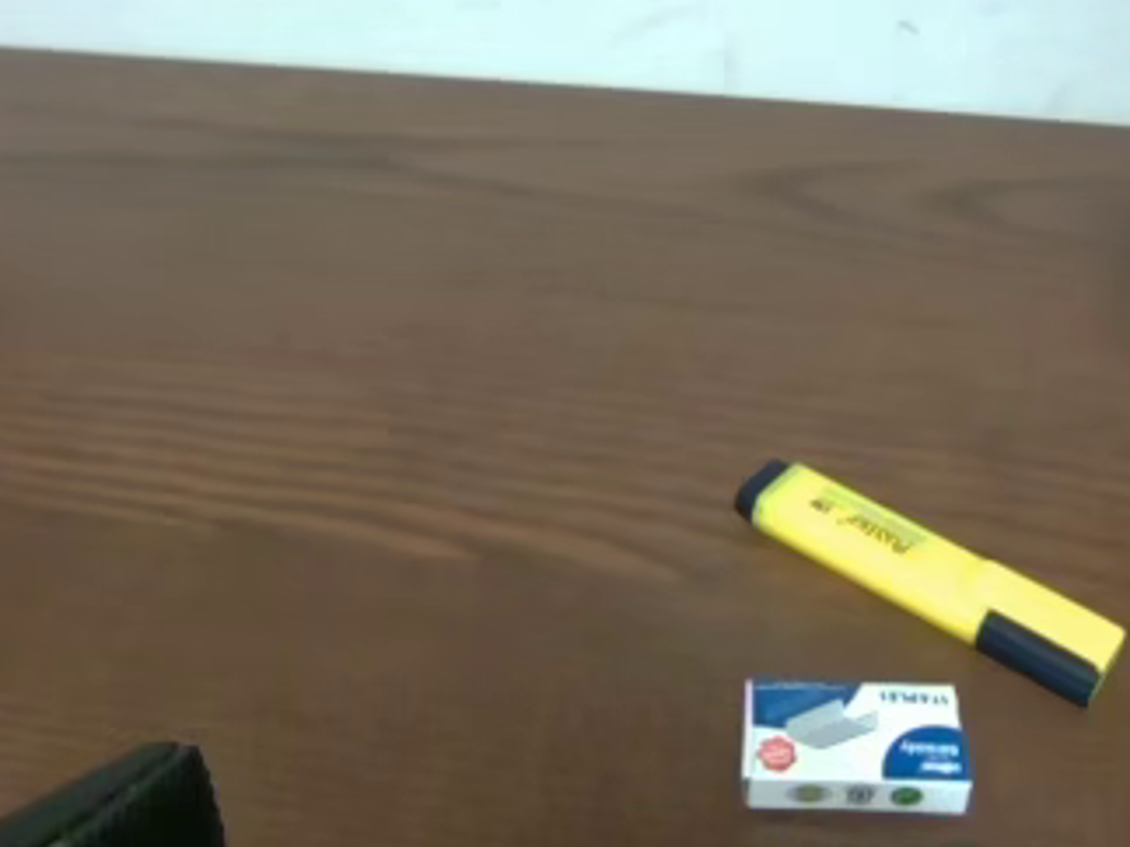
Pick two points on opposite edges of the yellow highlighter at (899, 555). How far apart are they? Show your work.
Actual span: about 11.3 cm
Edges: (756, 476), (1108, 671)
Apparent span = sqrt((1108 - 756)^2 + (671 - 476)^2) = 402 px
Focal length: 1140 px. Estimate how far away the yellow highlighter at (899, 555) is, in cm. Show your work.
Distance = focal length * actual span / apparent span = 1140 * 11.3 / 402 = 32.0 cm
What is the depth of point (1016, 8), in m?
0.57
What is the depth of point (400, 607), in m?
0.32
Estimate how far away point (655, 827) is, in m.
0.27
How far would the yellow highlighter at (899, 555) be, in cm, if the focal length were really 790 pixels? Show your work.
Distance = focal length * actual span / apparent span = 790 * 11.3 / 402 = 22.2 cm
